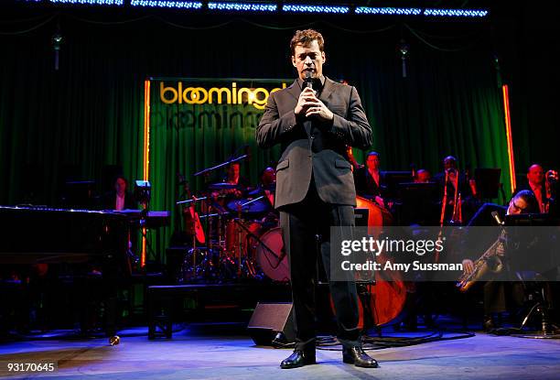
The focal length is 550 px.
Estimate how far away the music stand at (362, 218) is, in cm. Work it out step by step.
Endpoints: (361, 208), (361, 226)
Physical size ~ 15.0 cm
Apparent size = 226 - 208 = 18 px
Distance = focal length * physical size / apparent size = 550 * 15.0 / 18 = 458.3 cm
